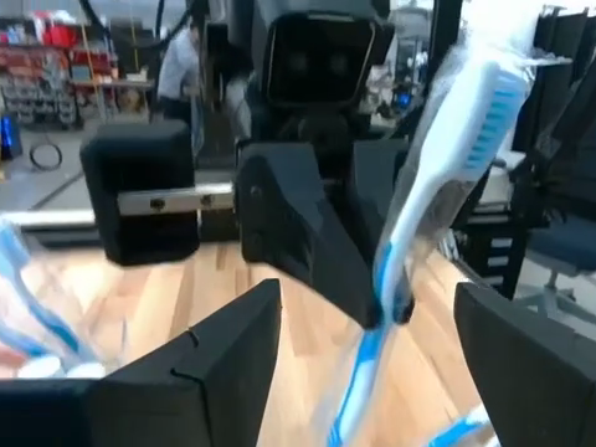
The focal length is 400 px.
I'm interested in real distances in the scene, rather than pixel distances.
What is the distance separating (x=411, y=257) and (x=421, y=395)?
31.4 centimetres

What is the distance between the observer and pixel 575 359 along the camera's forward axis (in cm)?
6.0

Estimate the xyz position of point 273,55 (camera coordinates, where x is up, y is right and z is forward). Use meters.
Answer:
(0.073, -0.010, 0.176)

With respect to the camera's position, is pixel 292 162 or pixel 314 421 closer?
pixel 292 162

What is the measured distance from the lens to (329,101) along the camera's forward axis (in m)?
0.195

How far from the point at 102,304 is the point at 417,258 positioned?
499mm

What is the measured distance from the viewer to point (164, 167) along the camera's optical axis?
0.573ft

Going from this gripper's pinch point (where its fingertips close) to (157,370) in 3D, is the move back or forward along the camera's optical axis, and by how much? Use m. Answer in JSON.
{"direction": "back", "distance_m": 0.046}

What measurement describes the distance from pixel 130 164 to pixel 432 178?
0.123 metres

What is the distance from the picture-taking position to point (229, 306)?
89 mm

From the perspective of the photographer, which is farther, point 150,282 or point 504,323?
point 150,282

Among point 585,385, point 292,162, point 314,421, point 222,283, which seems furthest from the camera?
point 222,283

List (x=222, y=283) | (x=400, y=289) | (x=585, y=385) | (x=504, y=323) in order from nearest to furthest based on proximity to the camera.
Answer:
(x=585, y=385), (x=504, y=323), (x=400, y=289), (x=222, y=283)

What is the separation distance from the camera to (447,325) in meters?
0.476

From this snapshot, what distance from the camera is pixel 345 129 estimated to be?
20.2 cm

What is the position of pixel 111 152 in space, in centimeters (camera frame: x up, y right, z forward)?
(2.8, -7.2, 16.2)

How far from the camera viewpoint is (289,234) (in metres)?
0.162

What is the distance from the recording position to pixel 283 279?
585mm

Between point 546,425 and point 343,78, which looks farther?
point 343,78

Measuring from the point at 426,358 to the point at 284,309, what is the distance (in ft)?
0.601

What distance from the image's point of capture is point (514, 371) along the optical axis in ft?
0.242

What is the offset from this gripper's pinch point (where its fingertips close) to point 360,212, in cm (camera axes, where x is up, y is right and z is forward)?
(2.5, 0.7, 5.7)

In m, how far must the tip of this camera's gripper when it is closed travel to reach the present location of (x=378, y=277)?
0.014

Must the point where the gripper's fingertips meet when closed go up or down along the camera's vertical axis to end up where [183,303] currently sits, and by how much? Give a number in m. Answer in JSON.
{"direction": "down", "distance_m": 0.081}

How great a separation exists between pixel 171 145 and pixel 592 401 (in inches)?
6.43

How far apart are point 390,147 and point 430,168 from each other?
9.5 centimetres

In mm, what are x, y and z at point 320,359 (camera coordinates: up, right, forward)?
(-143, 25, 421)
